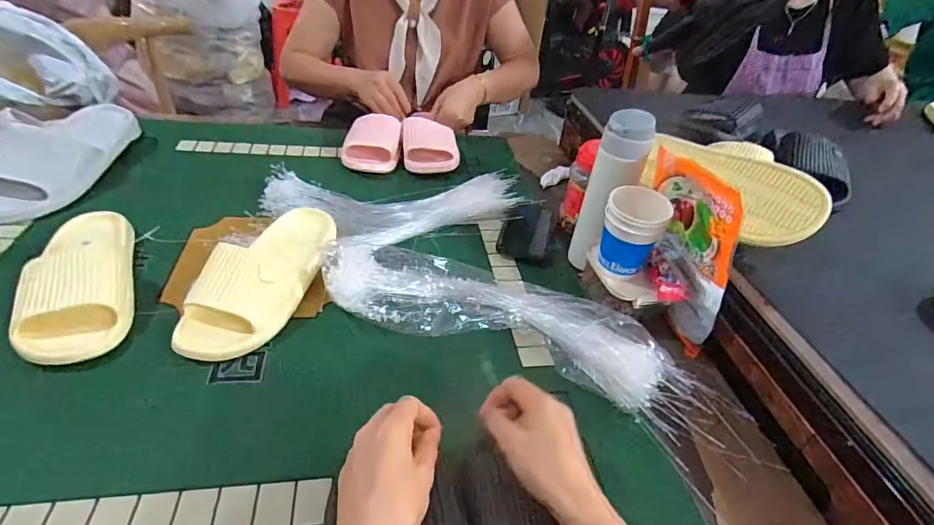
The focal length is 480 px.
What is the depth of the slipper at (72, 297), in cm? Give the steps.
Edge pixels: (76, 216), (76, 363)
Real span across the line of sight ≈ 17.3 cm
Apparent span = 363 − 216 = 147 px
Distance from the camera = focal length × real span / apparent span = 480 × 17.3 / 147 = 56.5 cm
